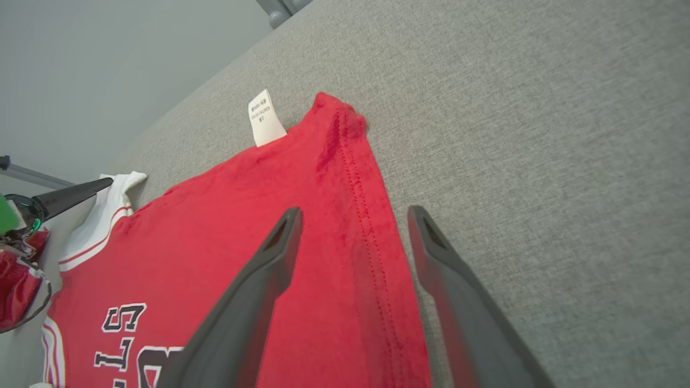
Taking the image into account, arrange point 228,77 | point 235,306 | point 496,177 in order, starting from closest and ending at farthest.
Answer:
point 235,306 < point 496,177 < point 228,77

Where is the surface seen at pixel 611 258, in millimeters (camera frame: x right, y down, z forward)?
(101, 25, 97)

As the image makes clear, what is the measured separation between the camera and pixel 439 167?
5.44 inches

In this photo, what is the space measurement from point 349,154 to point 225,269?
0.374 ft

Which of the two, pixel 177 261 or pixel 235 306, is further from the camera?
pixel 177 261

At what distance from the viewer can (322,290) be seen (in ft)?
0.459

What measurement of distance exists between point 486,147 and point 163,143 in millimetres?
346

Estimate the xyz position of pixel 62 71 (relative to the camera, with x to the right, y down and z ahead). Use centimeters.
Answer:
(-68.0, -29.3, 60.4)

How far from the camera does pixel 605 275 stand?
0.096 m

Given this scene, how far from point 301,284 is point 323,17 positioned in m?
0.237

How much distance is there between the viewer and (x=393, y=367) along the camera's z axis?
0.114m

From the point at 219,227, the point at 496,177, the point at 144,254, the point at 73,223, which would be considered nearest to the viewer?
the point at 496,177

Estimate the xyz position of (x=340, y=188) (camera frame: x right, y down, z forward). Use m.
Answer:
(-0.002, -0.002, 0.154)

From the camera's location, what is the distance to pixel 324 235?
0.489 ft

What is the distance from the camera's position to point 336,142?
0.162m

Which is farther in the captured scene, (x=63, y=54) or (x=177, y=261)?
(x=63, y=54)

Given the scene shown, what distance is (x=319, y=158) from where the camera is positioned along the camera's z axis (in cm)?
16.1

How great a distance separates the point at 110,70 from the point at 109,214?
0.555 m

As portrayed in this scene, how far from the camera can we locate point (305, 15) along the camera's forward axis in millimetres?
270

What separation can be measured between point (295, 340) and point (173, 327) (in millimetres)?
109

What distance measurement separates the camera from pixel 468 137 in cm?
13.6

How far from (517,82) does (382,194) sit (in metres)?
0.090
